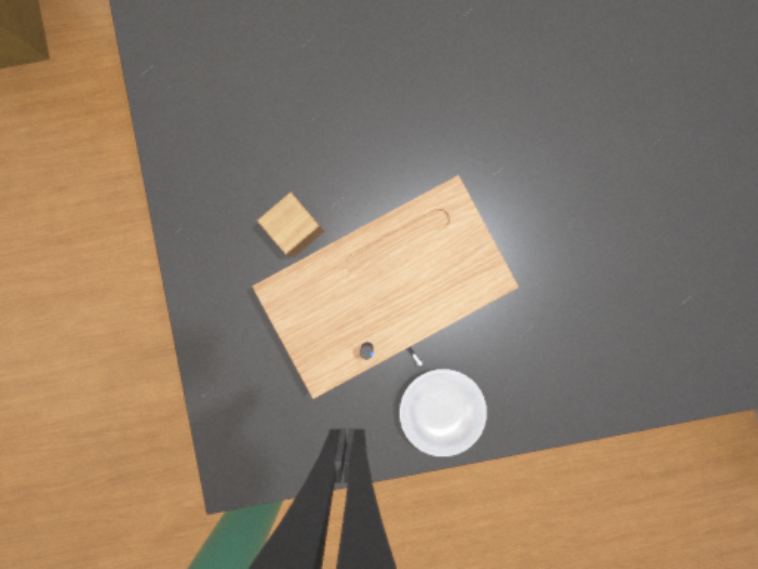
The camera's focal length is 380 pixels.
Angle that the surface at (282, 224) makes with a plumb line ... 90°
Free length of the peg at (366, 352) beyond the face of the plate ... 2.3 cm
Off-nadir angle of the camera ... 1°
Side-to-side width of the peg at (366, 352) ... 1.2 cm
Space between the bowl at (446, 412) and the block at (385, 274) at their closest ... 3.5 cm
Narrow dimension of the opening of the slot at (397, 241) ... 2.0 cm
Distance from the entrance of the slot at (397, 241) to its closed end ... 0.4 cm
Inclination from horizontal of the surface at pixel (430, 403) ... 0°
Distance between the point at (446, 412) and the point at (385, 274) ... 15.9 cm
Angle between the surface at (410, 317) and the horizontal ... 0°
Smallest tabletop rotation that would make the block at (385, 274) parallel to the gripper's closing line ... 29°
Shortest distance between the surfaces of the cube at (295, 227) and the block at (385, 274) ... 1.2 cm
